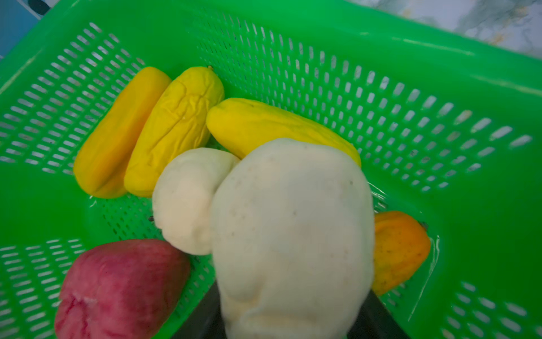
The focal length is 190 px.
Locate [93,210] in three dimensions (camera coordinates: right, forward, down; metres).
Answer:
(-0.207, 0.203, 0.047)

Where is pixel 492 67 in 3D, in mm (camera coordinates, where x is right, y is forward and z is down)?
(79, 72, -35)

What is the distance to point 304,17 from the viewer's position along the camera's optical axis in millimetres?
99

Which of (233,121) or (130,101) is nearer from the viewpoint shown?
(233,121)

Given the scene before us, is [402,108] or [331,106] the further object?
[331,106]

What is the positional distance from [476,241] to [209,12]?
22.7 cm

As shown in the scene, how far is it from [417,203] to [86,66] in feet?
0.978

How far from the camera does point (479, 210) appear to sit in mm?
108

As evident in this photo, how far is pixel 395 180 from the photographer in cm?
14.5

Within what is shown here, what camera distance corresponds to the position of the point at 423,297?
13.0 centimetres

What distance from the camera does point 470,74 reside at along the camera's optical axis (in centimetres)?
7.6

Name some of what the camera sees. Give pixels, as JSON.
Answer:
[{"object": "beige fruit", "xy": [293, 234]}]

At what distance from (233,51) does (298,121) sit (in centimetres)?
8.1

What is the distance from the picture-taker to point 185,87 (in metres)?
0.162

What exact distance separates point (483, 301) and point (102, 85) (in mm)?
325

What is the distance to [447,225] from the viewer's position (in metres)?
0.132

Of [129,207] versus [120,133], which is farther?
[129,207]

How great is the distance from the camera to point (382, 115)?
4.40 inches
